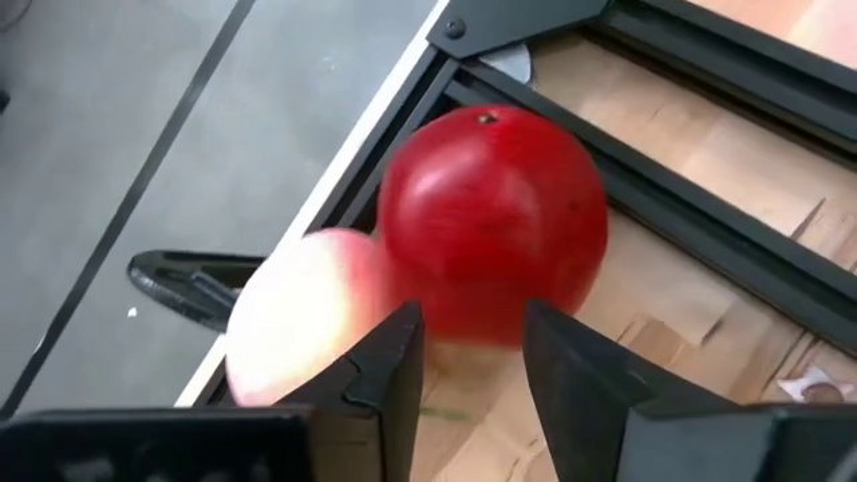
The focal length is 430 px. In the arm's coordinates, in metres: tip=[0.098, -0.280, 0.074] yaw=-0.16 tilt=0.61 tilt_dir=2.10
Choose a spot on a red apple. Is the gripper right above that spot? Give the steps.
Red apple: pixel (494, 229)
Where the gripper would land: (503, 309)
Gap right in the picture ~ 0.001 m
Gap up in the picture ~ 0.024 m
Picture right, in the arm's axes = (cos(yaw), sin(yaw)) = (cos(-0.16), sin(-0.16)) = (0.987, -0.159)
Picture up, in the arm's axes = (-sin(yaw), cos(yaw)) = (0.159, 0.987)
Move = gap right * picture right + gap up * picture up = 0.001 * (0.987, -0.159) + 0.024 * (0.159, 0.987) = (0.005, 0.024) m
Goal = tip + move = (0.098, -0.280) + (0.005, 0.024) = (0.103, -0.256) m
Distance to move = sqrt(0.005**2 + 0.024**2) = 0.025 m
Lined up (within 0.02 m)? 0.025 >= 0.02, so no
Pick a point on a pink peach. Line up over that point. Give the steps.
Pink peach: pixel (301, 315)
Where the gripper would land: (503, 309)
Gap right in the picture ~ -0.067 m
Gap up in the picture ~ -0.003 m
Picture right, in the arm's axes = (cos(yaw), sin(yaw)) = (cos(-0.16), sin(-0.16)) = (0.987, -0.159)
Picture up, in the arm's axes = (-sin(yaw), cos(yaw)) = (0.159, 0.987)
Move = gap right * picture right + gap up * picture up = -0.067 * (0.987, -0.159) + (-0.003) * (0.159, 0.987) = (-0.067, 0.008) m
Goal = tip + move = (0.098, -0.280) + (-0.067, 0.008) = (0.031, -0.272) m
Distance to move = sqrt((-0.067)**2 + 0.008**2) = 0.067 m
Lined up to begin with (within 0.02 m)? 0.067 >= 0.02, so no
